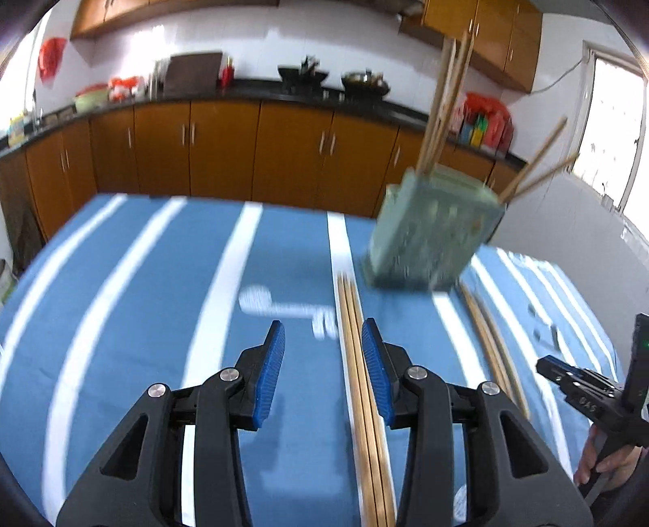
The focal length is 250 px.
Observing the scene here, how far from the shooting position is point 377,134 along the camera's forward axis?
4.060ft

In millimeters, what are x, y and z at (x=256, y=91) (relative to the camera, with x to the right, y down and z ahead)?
(-389, -1010, 1178)

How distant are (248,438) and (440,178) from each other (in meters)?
0.322

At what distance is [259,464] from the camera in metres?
0.127

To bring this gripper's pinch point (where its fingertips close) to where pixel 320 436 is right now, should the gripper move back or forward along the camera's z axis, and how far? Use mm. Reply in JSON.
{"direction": "forward", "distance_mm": 23}

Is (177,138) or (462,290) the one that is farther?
(177,138)

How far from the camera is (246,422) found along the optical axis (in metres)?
0.062

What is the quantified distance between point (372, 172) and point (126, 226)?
134.1cm

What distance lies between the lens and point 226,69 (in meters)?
1.222

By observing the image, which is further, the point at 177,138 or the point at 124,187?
the point at 124,187

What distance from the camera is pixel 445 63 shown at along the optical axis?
110mm

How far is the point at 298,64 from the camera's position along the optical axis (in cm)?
133.5

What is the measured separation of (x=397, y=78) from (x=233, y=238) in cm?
190.4

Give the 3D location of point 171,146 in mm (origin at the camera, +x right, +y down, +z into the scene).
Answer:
(-848, -652, 1099)

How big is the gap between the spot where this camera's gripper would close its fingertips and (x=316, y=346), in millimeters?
95

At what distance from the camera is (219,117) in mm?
1059

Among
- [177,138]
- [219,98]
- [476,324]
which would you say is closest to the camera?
[476,324]

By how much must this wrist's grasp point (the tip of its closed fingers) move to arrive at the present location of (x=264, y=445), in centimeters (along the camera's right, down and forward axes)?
(-4.1, 9.4, 0.9)

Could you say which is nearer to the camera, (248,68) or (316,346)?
(316,346)

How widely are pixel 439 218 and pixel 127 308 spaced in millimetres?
328

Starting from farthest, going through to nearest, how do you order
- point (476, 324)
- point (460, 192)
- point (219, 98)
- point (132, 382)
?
point (219, 98) → point (476, 324) → point (460, 192) → point (132, 382)

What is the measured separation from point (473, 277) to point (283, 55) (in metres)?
1.806

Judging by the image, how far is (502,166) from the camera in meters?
1.392

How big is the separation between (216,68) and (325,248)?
1.758 m

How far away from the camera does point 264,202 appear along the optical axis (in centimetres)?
144.1

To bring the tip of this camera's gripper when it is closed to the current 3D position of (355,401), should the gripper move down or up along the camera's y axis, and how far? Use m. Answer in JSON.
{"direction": "down", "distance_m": 0.076}

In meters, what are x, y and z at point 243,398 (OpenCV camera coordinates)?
(-0.025, 0.043, 0.069)
